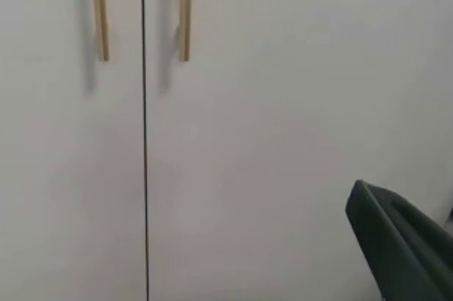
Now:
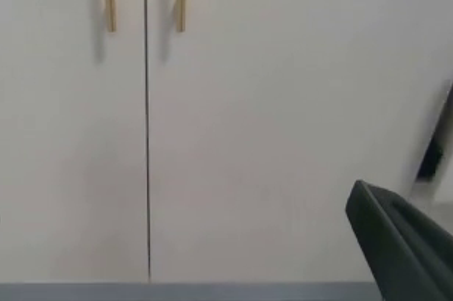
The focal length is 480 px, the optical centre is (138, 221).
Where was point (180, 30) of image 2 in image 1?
[183, 59]
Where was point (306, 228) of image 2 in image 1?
[323, 271]
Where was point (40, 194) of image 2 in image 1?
[25, 235]
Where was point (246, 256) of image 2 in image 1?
[255, 299]
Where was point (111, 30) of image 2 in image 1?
[103, 58]
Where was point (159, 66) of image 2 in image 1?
[159, 98]
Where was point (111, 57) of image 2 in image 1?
[103, 88]
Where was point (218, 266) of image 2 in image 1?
out of view
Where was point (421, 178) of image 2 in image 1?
out of view
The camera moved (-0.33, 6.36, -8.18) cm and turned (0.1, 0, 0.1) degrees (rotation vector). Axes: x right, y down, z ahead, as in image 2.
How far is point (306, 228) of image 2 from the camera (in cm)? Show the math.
Same point in image 1: (323, 271)
Lens distortion: small
With the camera's turn undone = (323, 271) rotated by (-0.1, 0, -0.1) degrees = (323, 272)
Shift in y = 272 - 228 = 44 px
Pixels from centre = 272 - 221 = 51 px
Depth = (focal length * move down - pixels from centre * move ahead) / shift = (480 * 6.36 - 51 * (-8.18)) / 44 = (3052.8 - (-417.18)) / 44 = 3469.98 / 44 = 78.9 cm
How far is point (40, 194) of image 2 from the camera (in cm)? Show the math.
Same point in image 1: (25, 235)
Lens distortion: small
With the camera's turn undone = (25, 235) rotated by (-0.1, 0, -0.1) degrees = (25, 236)
Shift in y = 236 - 194 = 42 px
Pixels from centre = 236 - 221 = 15 px
Depth = (focal length * move down - pixels from centre * move ahead) / shift = (480 * 6.36 - 15 * (-8.18)) / 42 = (3052.8 - (-122.7)) / 42 = 3175.5 / 42 = 75.6 cm
